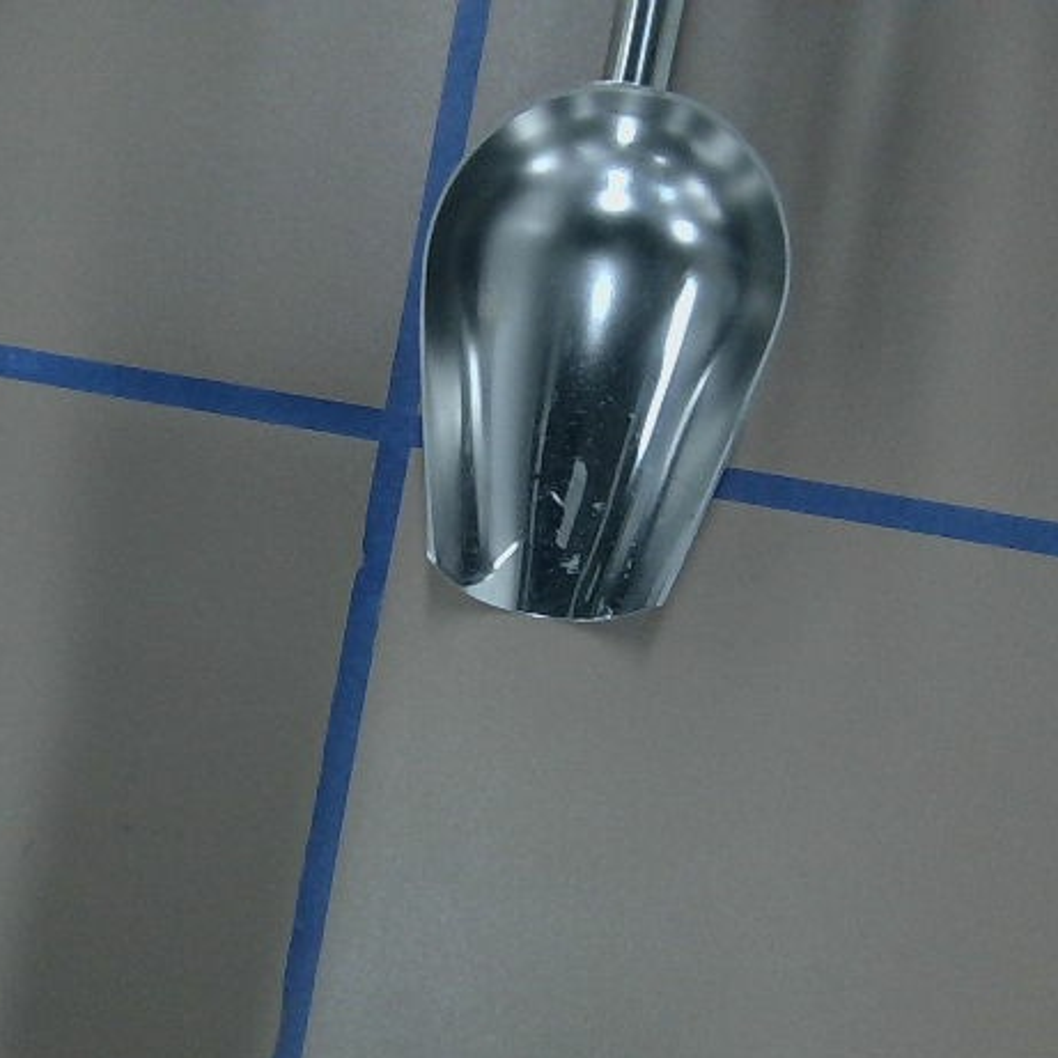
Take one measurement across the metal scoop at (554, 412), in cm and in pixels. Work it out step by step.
True size ≈ 14.7 cm
Opposite edges: (483, 603), (674, 94)
Apparent size = sqrt((674 - 483)^2 + (603 - 94)^2) = 544 px
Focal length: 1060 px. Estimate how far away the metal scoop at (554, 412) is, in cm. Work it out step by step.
Distance from the camera = focal length * true size / apparent size = 1060 * 14.7 / 544 = 28.6 cm
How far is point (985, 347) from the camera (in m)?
0.318
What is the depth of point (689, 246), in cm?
28.3
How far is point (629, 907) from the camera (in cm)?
32.8
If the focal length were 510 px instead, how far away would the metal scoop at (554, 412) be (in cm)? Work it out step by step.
Distance from the camera = focal length * true size / apparent size = 510 * 14.7 / 544 = 13.8 cm
